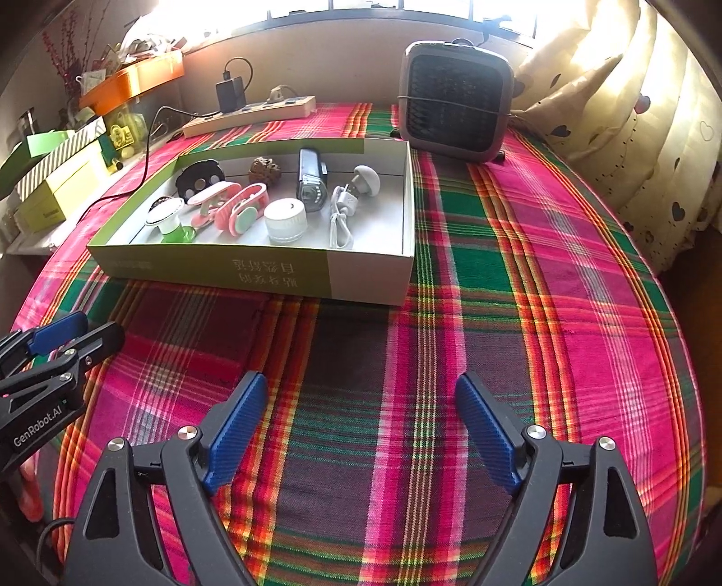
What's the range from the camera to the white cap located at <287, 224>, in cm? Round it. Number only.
16
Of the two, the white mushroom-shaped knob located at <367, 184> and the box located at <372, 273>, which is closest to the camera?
box
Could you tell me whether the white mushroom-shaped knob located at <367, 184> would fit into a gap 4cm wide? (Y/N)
Y
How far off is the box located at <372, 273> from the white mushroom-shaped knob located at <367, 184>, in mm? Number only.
98
